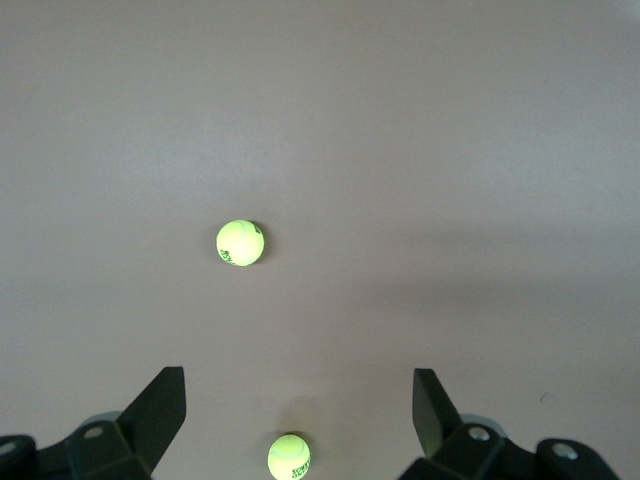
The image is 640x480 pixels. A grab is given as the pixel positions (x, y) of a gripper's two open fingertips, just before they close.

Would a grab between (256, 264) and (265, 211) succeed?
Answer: No

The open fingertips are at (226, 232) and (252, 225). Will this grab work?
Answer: No

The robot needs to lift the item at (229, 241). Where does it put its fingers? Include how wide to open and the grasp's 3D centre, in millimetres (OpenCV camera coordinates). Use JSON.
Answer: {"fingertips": [[227, 216], [257, 266]], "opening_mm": 87, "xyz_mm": [-121, -4, 581]}

